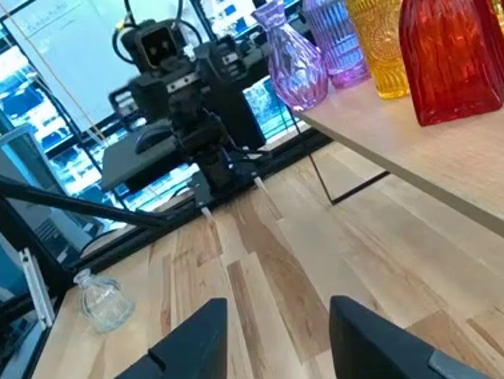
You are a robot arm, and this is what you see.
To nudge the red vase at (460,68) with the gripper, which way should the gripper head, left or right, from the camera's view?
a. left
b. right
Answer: b.
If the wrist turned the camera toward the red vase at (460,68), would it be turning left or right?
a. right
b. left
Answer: a.
